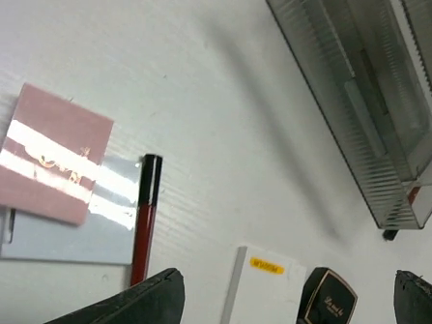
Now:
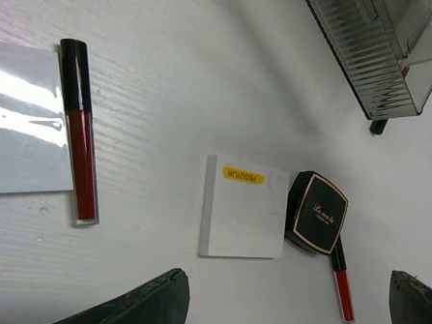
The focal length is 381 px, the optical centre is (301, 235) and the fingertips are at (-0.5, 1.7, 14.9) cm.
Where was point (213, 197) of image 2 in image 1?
[238, 281]
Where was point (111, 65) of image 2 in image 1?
[176, 172]
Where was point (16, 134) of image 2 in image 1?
[100, 218]
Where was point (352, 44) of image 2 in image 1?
[367, 169]
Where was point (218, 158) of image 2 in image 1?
[248, 249]
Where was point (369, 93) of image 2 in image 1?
[381, 207]
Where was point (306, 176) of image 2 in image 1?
[321, 271]
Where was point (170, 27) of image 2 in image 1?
[225, 147]
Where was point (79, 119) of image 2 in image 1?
[147, 210]
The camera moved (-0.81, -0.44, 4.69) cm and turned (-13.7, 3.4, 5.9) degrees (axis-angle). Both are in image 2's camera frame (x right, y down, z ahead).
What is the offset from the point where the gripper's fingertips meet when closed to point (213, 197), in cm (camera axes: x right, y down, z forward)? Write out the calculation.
Same point in image 1: (238, 281)
Lens distortion: small
Corrected for the turn = (238, 281) rotated by (13.7, -3.4, -5.9) degrees = (215, 197)
Parallax in x = 215 - 213 = 2 px, too small to triangulate
Depth ~ 28.1 cm
Right of the camera = (x - centre x) * depth / focal length = (213 - 301) * 28.1 / 381 = -6.5 cm
Down from the camera = (y - centre y) * depth / focal length = (197 - 235) * 28.1 / 381 = -2.8 cm
Offset = (right, down, depth) - fingertips = (-6.5, -2.8, 28.1) - (-0.5, 1.7, 14.9) = (-6.0, -4.5, 13.2) cm
Between the fingers? no
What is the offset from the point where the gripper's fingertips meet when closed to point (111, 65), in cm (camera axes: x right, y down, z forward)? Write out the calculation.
Same point in image 1: (176, 172)
Lens distortion: small, but there's too little parallax to triangulate reliably
Depth ~ 23.3 cm
Right of the camera ~ -11.8 cm
Down from the camera ~ -10.5 cm
Offset = (right, down, depth) - fingertips = (-11.8, -10.5, 23.3) - (-0.5, 1.7, 14.9) = (-11.3, -12.2, 8.4) cm
Between the fingers? no
